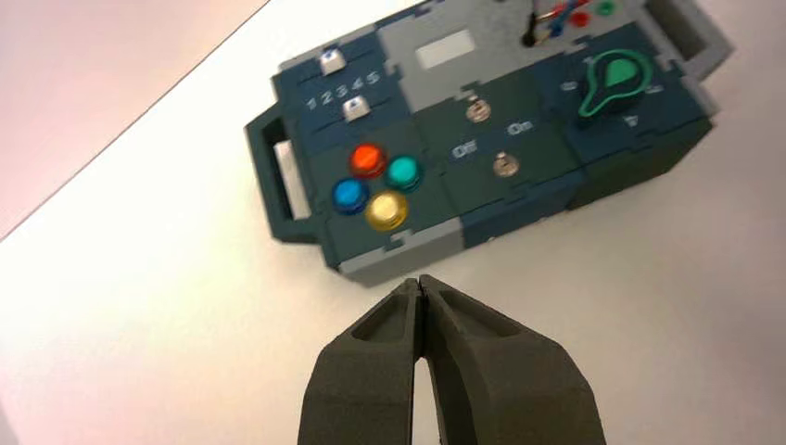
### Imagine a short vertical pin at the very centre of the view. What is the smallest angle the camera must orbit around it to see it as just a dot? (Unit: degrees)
20 deg

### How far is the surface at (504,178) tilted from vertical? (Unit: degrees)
87 deg

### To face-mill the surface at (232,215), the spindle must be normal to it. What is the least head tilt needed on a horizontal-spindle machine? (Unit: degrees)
90 deg

